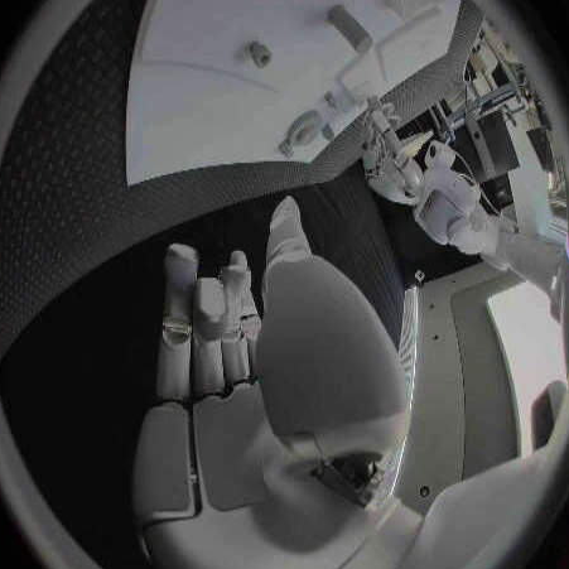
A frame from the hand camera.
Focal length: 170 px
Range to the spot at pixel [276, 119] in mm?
approximately 182 mm
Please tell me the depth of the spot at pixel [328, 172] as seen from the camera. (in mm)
approximately 582 mm
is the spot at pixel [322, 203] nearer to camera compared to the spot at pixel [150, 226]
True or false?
false
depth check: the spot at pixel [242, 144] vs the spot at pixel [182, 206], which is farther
the spot at pixel [182, 206]
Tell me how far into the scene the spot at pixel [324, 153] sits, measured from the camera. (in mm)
approximately 396 mm
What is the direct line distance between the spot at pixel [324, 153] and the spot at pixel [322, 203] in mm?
approximately 935 mm
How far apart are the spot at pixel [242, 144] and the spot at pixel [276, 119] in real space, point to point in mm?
approximately 53 mm
